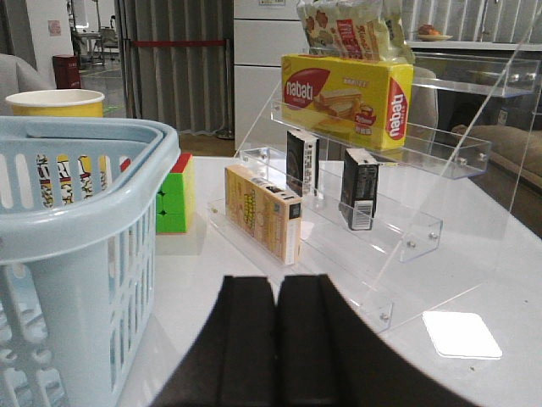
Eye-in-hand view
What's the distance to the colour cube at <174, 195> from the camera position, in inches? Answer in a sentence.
In this image, the depth of the colour cube at <174, 195> is roughly 22.0 in.
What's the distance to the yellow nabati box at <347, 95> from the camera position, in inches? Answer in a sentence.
In this image, the depth of the yellow nabati box at <347, 95> is roughly 19.0 in.
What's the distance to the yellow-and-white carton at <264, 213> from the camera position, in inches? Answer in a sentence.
In this image, the depth of the yellow-and-white carton at <264, 213> is roughly 20.1 in.
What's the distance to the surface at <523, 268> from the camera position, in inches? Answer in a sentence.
In this image, the depth of the surface at <523, 268> is roughly 20.5 in.
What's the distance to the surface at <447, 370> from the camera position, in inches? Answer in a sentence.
In this image, the depth of the surface at <447, 370> is roughly 14.2 in.
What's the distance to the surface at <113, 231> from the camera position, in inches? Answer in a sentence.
In this image, the depth of the surface at <113, 231> is roughly 8.6 in.
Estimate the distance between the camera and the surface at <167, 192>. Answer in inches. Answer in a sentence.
In this image, the depth of the surface at <167, 192> is roughly 21.9 in.
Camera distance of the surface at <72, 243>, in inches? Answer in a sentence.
The camera is separated from the surface at <72, 243> by 7.9 in.
